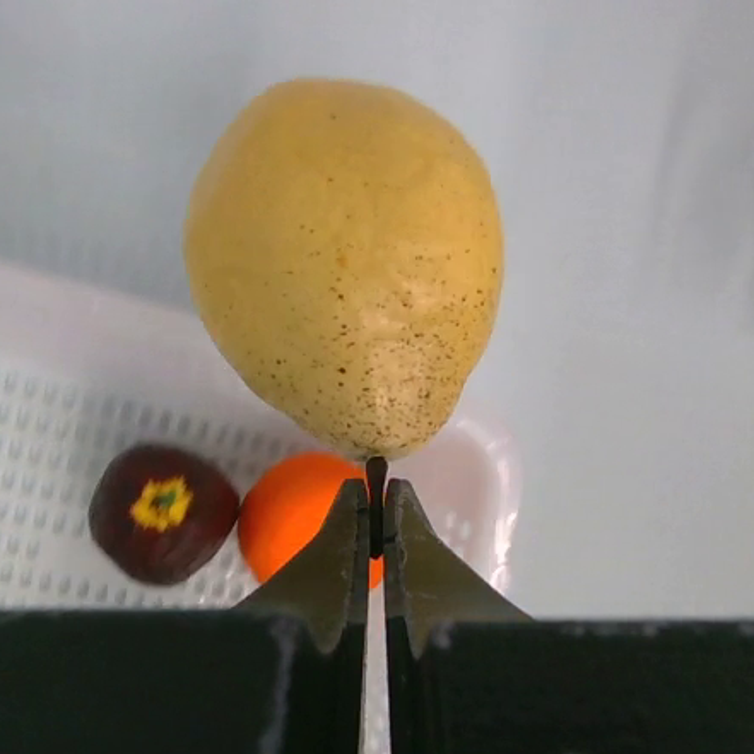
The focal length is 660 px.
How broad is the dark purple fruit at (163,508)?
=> 5.5 centimetres.
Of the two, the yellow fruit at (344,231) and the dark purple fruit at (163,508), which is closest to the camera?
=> The yellow fruit.
